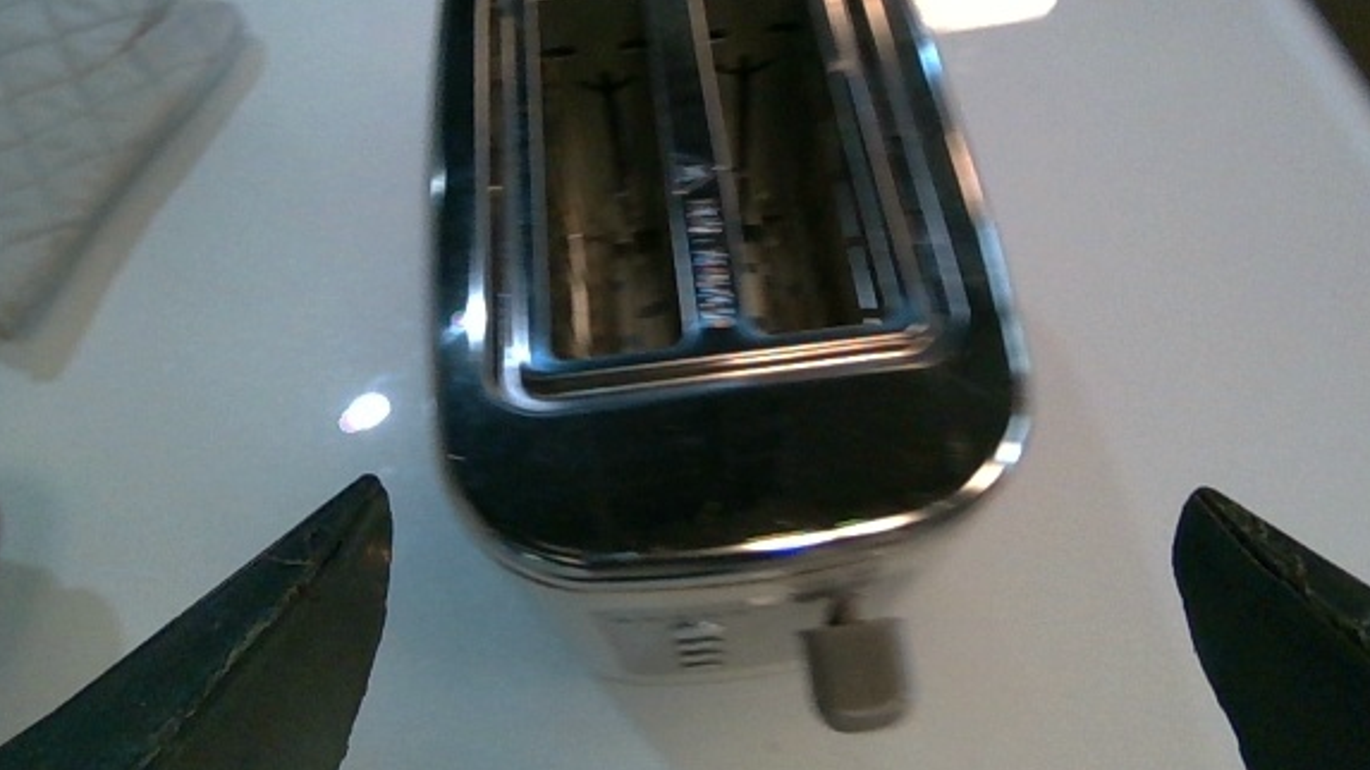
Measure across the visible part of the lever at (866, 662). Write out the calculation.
Actual size ≈ 2.6 cm
Edge pixels: (808, 675), (904, 655)
Apparent size = sqrt((904 - 808)^2 + (675 - 655)^2) = 98 px
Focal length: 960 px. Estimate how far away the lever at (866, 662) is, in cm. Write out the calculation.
Distance = focal length * actual size / apparent size = 960 * 2.6 / 98 = 25.5 cm
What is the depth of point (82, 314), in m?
0.473
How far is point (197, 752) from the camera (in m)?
0.067
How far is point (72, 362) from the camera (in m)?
0.460
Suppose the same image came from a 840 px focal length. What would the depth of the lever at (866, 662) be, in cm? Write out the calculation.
Distance = focal length * actual size / apparent size = 840 * 2.6 / 98 = 22.3 cm
